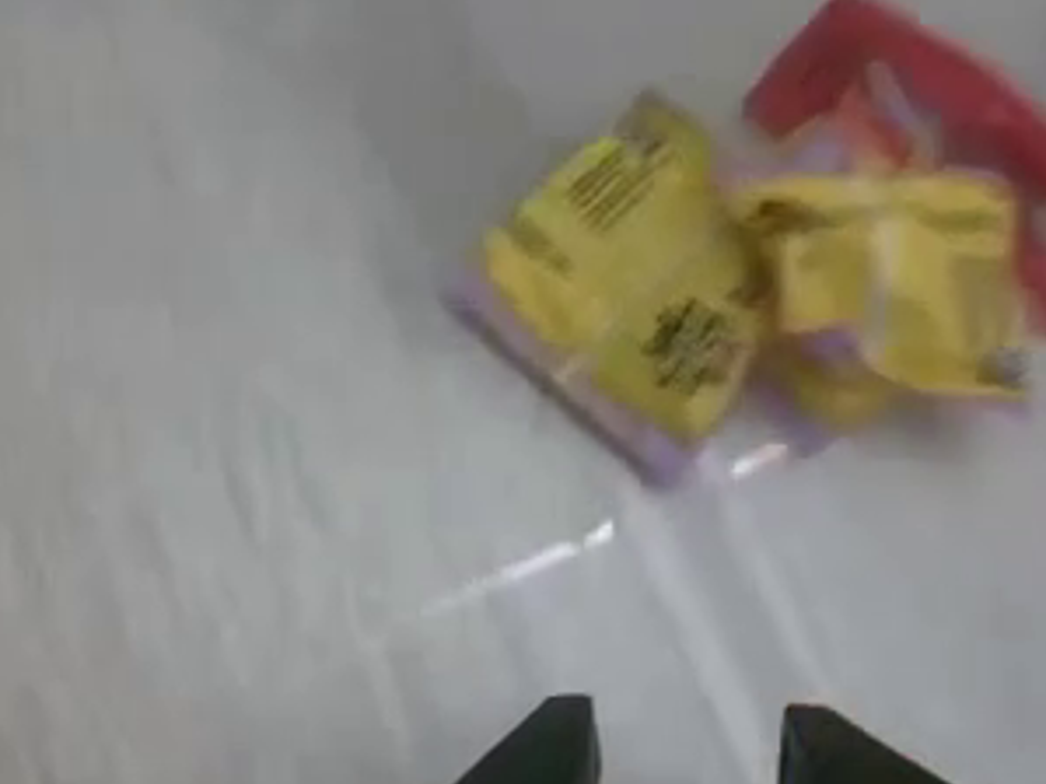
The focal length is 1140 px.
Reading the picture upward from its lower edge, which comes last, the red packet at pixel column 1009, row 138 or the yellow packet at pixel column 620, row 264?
the red packet
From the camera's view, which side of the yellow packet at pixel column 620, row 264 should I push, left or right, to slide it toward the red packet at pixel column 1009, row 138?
left
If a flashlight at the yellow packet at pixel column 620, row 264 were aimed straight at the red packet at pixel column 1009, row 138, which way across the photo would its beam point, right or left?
right
